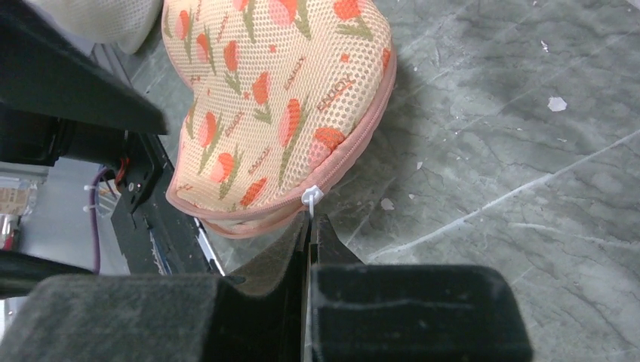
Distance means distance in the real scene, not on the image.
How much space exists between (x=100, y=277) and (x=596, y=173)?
0.169 m

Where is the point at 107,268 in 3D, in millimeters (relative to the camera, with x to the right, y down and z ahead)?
(-263, 107, 390)

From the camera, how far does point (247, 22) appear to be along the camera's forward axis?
0.215 metres

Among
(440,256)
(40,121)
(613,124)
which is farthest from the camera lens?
(40,121)

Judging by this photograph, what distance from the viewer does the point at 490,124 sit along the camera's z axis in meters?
0.162

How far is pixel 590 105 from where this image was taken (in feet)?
0.458

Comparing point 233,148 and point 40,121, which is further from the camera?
point 40,121

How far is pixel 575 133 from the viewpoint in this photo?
0.141 meters

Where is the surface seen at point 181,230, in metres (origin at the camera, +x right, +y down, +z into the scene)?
(-0.138, 0.049, 0.312)

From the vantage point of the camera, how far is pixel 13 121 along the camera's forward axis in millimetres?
302

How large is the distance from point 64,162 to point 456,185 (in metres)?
0.655

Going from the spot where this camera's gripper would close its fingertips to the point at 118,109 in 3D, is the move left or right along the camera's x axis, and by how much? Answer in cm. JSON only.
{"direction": "left", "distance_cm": 8.8}

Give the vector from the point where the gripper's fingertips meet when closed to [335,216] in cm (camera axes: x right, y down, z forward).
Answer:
(1.2, 0.5, 6.0)

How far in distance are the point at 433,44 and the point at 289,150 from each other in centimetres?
10.4

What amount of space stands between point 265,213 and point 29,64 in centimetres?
11.3

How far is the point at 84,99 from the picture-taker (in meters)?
0.142

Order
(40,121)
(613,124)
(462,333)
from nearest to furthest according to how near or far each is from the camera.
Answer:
(462,333), (613,124), (40,121)

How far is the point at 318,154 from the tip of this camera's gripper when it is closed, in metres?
0.031

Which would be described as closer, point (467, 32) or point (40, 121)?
point (467, 32)

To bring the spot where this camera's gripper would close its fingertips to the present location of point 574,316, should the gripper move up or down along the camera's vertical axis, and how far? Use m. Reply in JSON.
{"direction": "down", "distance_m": 0.037}

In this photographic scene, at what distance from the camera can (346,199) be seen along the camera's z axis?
0.678 ft

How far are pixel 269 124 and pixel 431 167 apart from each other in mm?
94

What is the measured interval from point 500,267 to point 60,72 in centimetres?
20.6

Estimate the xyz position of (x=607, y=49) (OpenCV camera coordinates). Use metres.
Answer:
(0.121, -0.056, 0.139)

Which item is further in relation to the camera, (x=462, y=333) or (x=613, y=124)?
(x=613, y=124)

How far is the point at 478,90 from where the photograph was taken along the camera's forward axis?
0.554 ft

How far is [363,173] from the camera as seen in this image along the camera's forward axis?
202 mm
